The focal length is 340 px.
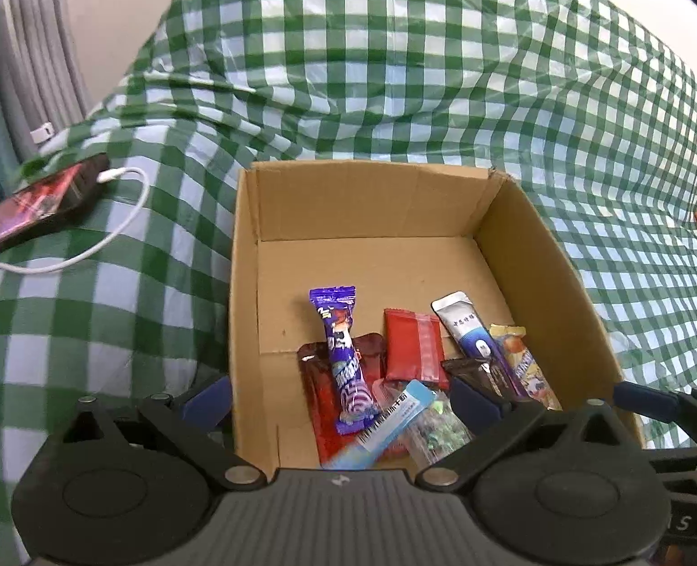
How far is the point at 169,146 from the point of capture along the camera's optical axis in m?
0.274

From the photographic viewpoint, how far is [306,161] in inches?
11.54

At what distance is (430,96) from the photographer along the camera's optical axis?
1.511 ft

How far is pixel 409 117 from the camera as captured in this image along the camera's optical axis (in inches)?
18.96

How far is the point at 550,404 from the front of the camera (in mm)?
259

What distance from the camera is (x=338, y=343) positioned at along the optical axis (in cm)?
25.4

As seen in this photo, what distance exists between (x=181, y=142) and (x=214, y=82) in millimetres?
145

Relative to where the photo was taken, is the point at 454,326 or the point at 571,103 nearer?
the point at 454,326

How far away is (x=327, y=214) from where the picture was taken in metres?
0.346

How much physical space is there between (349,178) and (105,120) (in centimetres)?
26.2

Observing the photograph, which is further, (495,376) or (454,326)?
(454,326)

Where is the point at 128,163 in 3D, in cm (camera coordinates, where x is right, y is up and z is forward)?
(-19.2, 10.7, 23.6)

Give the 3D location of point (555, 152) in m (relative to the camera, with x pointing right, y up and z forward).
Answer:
(0.402, 0.257, 0.529)

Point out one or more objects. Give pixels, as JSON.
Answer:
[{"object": "loose blue stick", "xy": [388, 421]}]

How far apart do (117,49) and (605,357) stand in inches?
39.56

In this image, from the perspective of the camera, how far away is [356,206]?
1.128 ft

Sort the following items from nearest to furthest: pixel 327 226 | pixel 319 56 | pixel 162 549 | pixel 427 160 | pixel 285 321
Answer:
1. pixel 162 549
2. pixel 285 321
3. pixel 327 226
4. pixel 319 56
5. pixel 427 160

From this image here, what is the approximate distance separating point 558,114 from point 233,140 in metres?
0.557
